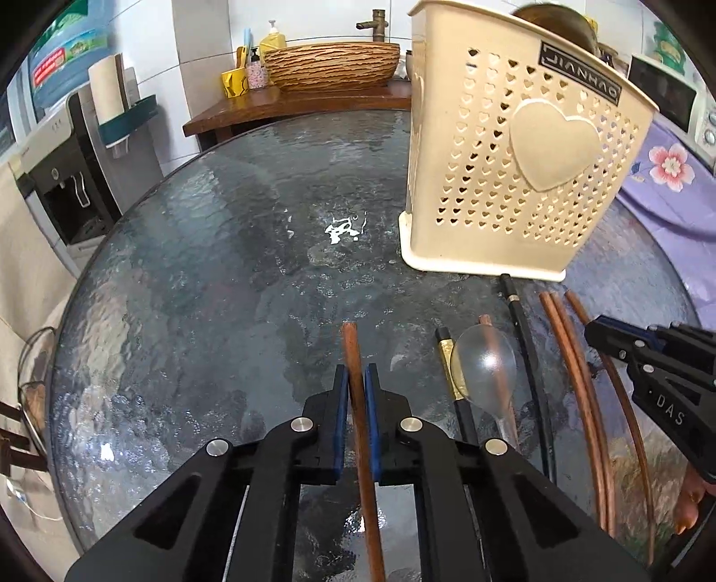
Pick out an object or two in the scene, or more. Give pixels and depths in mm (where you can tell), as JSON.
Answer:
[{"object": "cream plastic holder", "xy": [515, 179], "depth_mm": 112}, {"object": "round bumpy glass table", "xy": [188, 278]}]

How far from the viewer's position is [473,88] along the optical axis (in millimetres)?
79

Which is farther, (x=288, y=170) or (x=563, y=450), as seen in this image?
(x=288, y=170)

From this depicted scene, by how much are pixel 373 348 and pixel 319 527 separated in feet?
0.307

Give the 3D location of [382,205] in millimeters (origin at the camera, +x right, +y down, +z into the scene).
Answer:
(21, -79, 217)

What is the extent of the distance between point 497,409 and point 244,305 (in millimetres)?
152

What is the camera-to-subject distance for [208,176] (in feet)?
0.887

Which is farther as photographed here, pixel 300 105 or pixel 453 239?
pixel 300 105

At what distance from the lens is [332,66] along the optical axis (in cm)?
46.6

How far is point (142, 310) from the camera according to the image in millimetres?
154

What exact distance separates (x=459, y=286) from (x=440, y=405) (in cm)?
7.7

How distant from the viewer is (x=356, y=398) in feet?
0.366

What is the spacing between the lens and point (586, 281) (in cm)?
17.1

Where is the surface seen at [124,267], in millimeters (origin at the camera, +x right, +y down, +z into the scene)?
(-213, -31, 182)

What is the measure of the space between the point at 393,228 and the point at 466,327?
93 mm

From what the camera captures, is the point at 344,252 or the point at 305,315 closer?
the point at 305,315

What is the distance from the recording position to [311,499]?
0.095 meters

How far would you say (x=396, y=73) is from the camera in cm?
70.2
